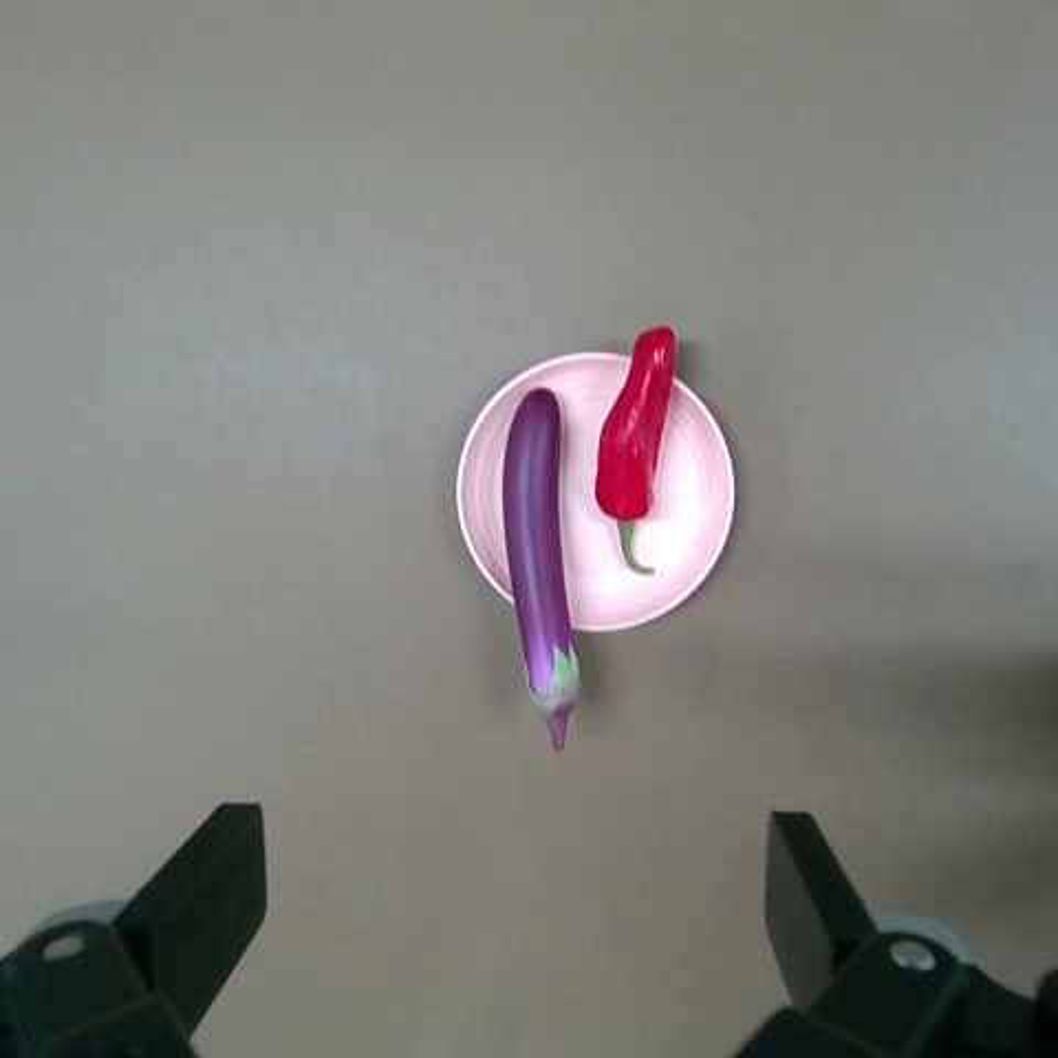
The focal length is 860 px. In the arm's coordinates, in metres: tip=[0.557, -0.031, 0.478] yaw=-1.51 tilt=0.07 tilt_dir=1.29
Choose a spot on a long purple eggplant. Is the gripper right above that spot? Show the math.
Long purple eggplant: at (532, 441)
Spot straight below the gripper: (598, 579)
Gap right in the image: about -0.042 m
Gap up in the image: about 0.101 m
Image right, in the arm's axes = (cos(yaw), sin(yaw)) = (cos(-1.51), sin(-1.51)) = (0.061, -0.998)
Image up, in the arm's axes = (-sin(yaw), cos(yaw)) = (0.998, 0.061)
Move = gap right * image right + gap up * image up = -0.042 * (0.061, -0.998) + 0.101 * (0.998, 0.061) = (0.098, 0.048) m
Goal = tip + move = (0.557, -0.031) + (0.098, 0.048) = (0.655, 0.017) m
Distance to move = sqrt(0.098^2 + 0.048^2) = 0.109 m
Lined up (within 0.02 m)? 0.109 >= 0.02, so no
